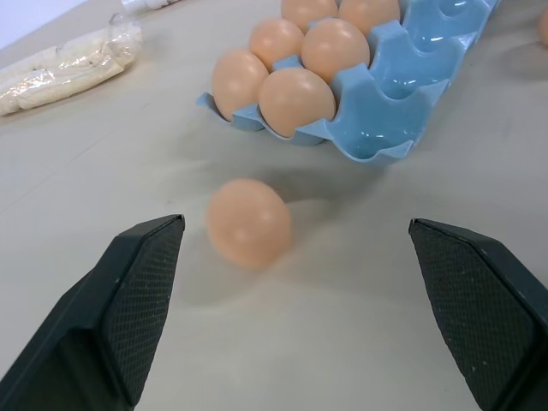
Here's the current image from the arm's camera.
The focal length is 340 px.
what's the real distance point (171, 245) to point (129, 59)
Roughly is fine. About 32 cm, straight-line.
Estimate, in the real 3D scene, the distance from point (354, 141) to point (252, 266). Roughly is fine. I'd say 9 cm.
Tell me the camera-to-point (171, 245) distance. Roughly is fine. I'd say 9 cm.
